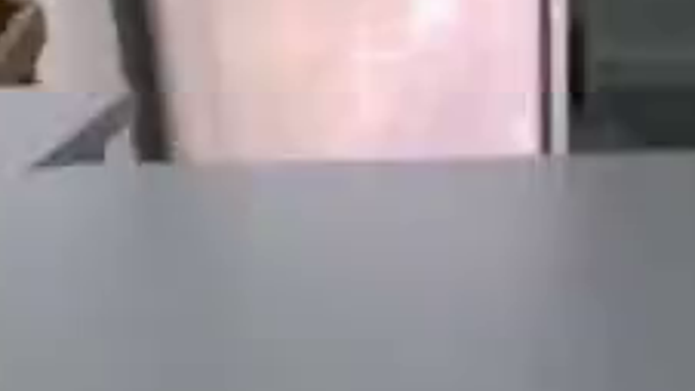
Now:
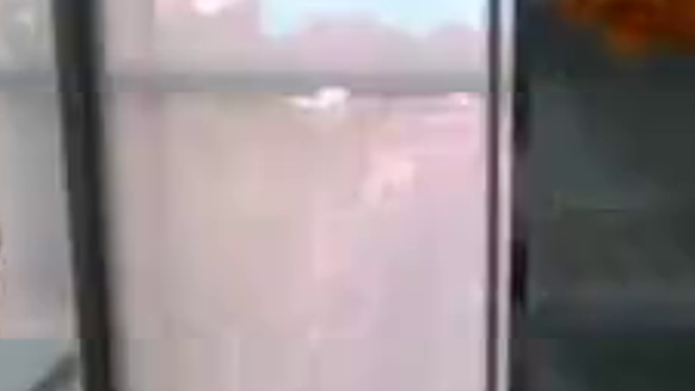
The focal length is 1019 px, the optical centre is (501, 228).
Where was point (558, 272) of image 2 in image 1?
[615, 37]
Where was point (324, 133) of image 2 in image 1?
out of view
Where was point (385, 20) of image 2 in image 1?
out of view
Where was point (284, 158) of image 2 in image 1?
out of view
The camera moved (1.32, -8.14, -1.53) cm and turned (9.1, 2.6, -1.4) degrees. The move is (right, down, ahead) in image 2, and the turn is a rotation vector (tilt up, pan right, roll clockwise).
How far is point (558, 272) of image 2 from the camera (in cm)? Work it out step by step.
Match in image 1: (615, 37)
Lens distortion: small
Without the rotation = (615, 37) rotated by (-9.1, -2.6, 1.4) degrees = (569, 204)
Parallax in y = 204 − 272 = -68 px
Pixels from centre = 204 − 228 = -24 px
Depth = (focal length × move down − pixels from centre × move ahead) ÷ parallax = (1019 × (-8.14) − (-24) × (-1.53)) ÷ (-68) = (-8294.66 − 36.72) ÷ (-68) = -8331.38 ÷ (-68) = 122.5 cm
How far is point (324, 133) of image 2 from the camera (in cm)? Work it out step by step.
Match in image 1: out of view, so can't triangulate
Depth ≈ 169.4 cm
